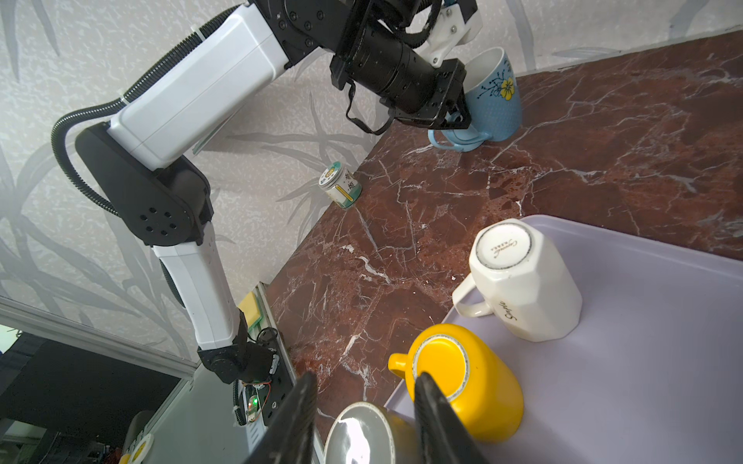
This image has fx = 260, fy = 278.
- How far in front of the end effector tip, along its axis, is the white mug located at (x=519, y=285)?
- ~0.113 meters
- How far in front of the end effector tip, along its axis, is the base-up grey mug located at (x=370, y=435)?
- ~0.059 meters
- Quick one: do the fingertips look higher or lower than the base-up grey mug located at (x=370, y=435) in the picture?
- higher
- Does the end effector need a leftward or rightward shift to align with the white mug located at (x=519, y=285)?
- right
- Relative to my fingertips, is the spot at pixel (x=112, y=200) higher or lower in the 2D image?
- higher
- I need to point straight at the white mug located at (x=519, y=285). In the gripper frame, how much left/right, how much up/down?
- 0.134 meters to the right, 0.046 meters down
